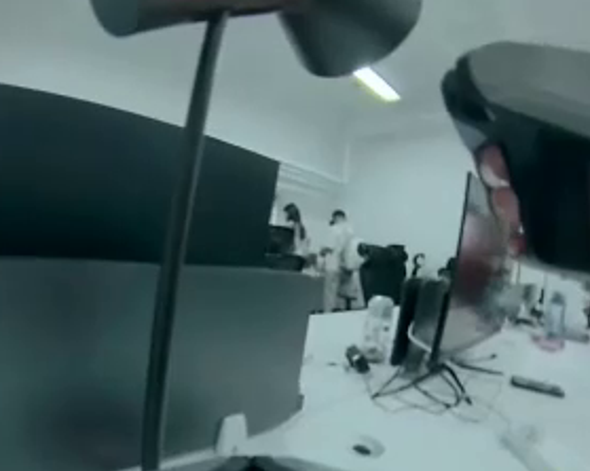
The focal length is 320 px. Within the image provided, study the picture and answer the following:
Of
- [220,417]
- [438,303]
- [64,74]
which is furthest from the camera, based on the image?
[64,74]

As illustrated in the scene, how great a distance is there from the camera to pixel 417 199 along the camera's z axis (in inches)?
167.81

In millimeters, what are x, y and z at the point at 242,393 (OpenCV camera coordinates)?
(-69, 217, 396)

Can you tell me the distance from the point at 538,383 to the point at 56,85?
387.3 centimetres

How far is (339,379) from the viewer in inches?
28.18

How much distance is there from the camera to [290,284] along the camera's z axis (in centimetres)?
45.2

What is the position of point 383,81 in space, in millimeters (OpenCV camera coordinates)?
(962, -1666, 3410)

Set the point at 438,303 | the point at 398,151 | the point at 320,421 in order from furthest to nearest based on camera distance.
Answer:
the point at 398,151
the point at 438,303
the point at 320,421

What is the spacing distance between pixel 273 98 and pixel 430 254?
281.6 cm

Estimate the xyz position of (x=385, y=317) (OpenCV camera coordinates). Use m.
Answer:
(0.261, 0.225, 0.878)

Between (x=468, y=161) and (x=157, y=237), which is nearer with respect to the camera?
(x=157, y=237)

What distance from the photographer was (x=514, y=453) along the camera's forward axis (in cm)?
42.7

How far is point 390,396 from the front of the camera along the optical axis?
0.643 metres

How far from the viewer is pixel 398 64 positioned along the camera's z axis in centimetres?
389.4

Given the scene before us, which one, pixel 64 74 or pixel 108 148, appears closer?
pixel 108 148

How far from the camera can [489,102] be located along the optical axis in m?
0.121

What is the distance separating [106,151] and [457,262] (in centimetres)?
63.3

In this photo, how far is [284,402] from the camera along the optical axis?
0.454m

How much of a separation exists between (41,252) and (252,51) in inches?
158.75

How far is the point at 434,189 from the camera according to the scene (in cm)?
414.2

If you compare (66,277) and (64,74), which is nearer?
(66,277)

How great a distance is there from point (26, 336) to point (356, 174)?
4970 millimetres

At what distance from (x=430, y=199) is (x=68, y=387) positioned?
4423mm
